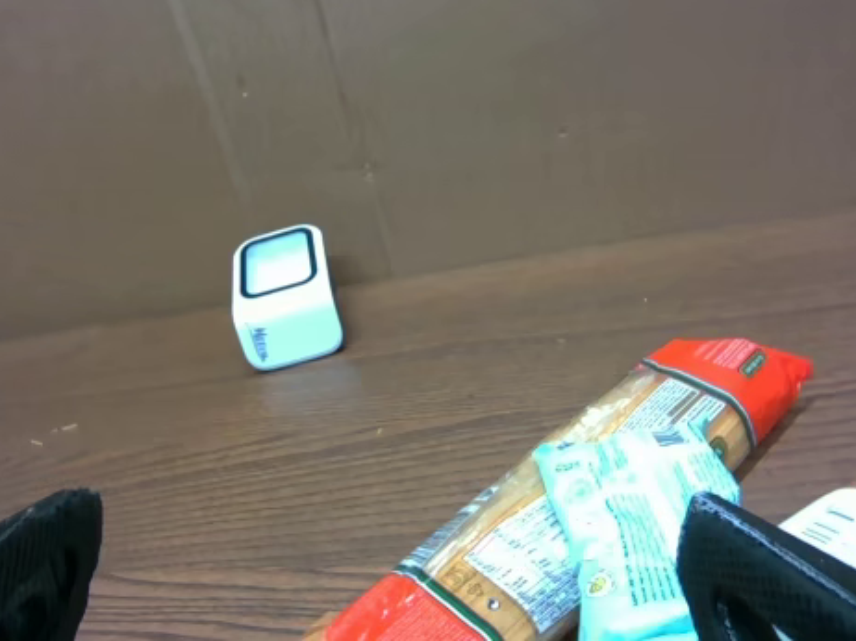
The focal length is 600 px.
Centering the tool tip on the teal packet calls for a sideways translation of 10.1 centimetres right.
